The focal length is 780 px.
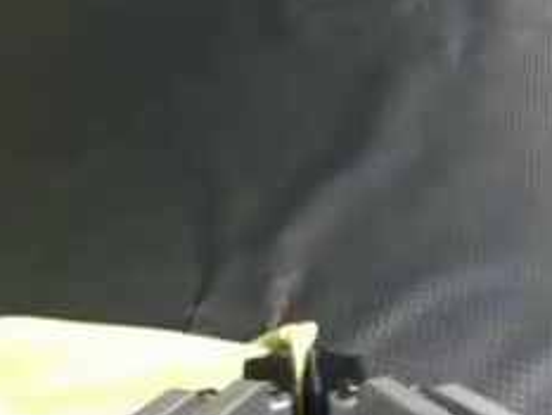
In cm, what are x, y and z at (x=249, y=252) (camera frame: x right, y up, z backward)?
(-1.0, -1.6, -28.1)

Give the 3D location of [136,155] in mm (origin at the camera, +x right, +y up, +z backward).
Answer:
(-59, 22, -325)

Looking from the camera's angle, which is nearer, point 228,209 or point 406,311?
point 406,311

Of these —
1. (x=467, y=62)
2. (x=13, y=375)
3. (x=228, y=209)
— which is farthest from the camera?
(x=467, y=62)

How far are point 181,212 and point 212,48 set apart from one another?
0.111 meters

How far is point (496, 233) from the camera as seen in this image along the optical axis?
0.909ft

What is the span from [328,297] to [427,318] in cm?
3.3

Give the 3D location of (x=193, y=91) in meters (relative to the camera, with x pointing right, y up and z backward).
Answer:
(-0.038, 0.053, -0.354)

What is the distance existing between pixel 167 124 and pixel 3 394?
0.134 meters

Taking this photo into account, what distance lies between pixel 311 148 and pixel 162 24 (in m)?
0.128

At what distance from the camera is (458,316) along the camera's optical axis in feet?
0.831

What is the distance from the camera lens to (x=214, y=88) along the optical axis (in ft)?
1.161

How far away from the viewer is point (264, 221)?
0.957 feet

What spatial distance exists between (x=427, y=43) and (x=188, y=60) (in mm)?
113

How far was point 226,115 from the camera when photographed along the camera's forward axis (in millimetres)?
339

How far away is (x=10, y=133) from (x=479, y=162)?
20.2cm

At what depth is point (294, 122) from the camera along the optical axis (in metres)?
0.332

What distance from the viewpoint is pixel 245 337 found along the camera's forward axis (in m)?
0.255

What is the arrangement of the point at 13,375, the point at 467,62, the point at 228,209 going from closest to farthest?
1. the point at 13,375
2. the point at 228,209
3. the point at 467,62

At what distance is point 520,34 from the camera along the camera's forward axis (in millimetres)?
363

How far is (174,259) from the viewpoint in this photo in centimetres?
28.2

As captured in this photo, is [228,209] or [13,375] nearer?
[13,375]

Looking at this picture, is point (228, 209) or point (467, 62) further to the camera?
point (467, 62)
